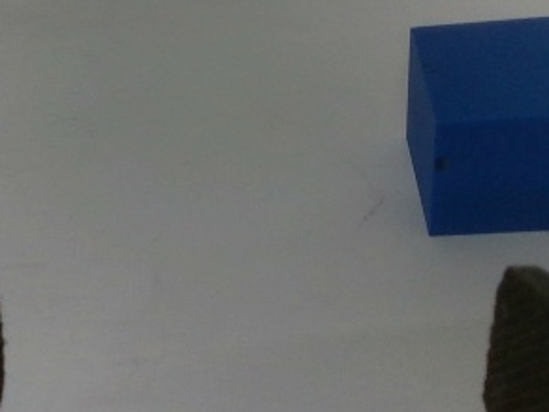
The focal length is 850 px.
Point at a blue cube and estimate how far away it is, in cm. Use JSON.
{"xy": [508, 111], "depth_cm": 25.7}
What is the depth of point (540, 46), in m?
0.28
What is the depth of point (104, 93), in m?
0.37
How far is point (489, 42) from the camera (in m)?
0.28
